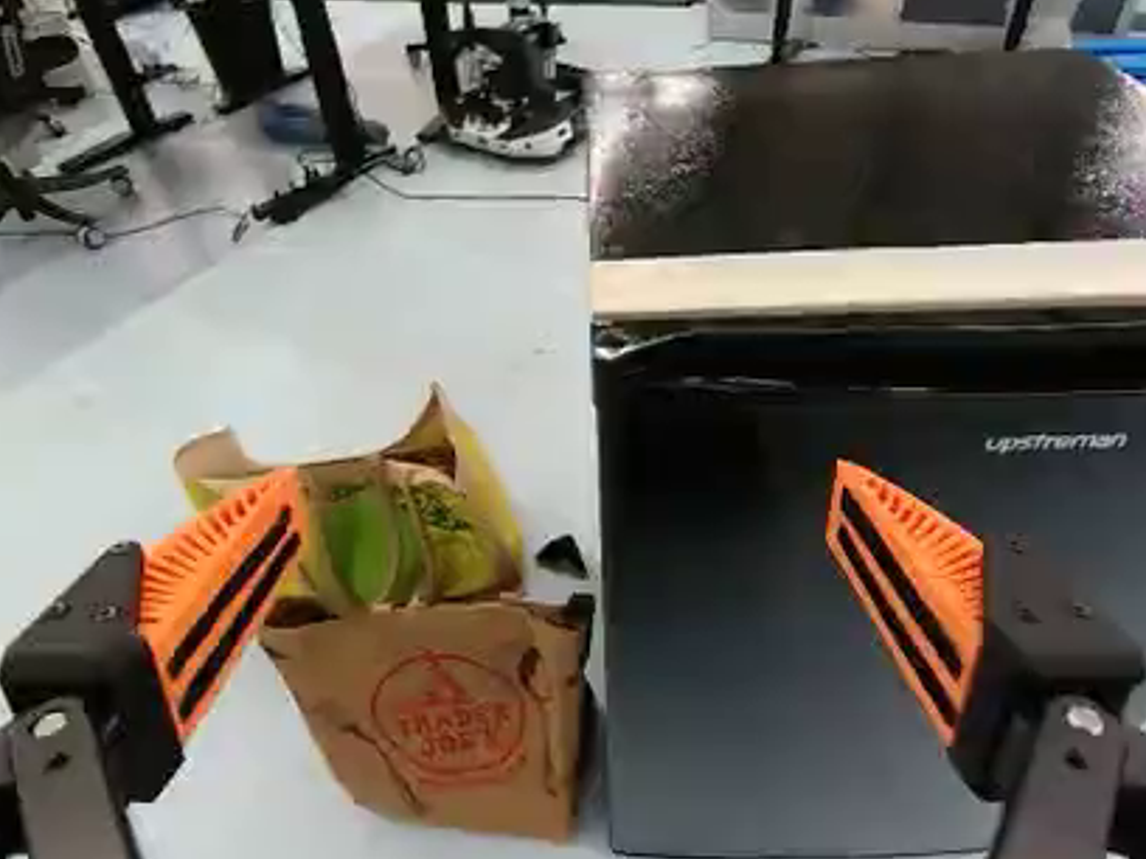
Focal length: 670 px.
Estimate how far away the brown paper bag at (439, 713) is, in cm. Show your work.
Physical size ≈ 32.5 cm
Edges: (298, 708), (582, 720)
Size in the image = √((582 − 298)² + (720 − 708)²) = 284 px
Distance from the camera = focal length × physical size / size in the image = 670 × 32.5 / 284 = 76.7 cm
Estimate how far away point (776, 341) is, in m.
0.316
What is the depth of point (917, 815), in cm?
67.4
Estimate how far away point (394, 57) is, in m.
3.482
